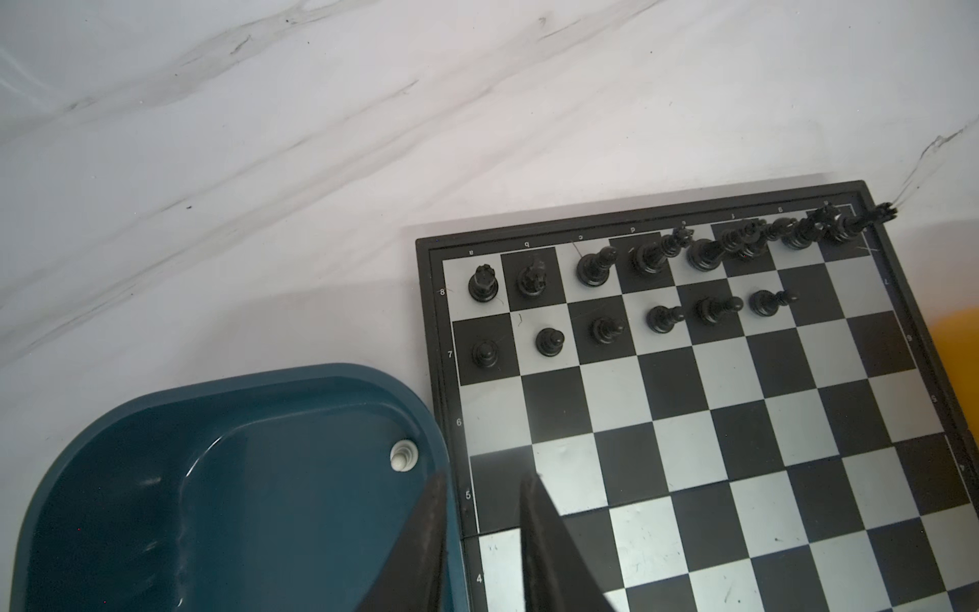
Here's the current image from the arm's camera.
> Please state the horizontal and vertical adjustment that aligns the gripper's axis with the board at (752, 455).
In the tool frame, pointing the fingers straight at the board at (752, 455) calls for a shift of 6.1 inches to the right and 3.0 inches down.
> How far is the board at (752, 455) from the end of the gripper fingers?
Distance is 7.5 inches.
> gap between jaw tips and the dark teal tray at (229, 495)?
7.1 inches from the fingertips.
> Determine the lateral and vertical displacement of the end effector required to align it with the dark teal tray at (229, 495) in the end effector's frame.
Move the gripper 5.6 inches to the left and 3.6 inches down.
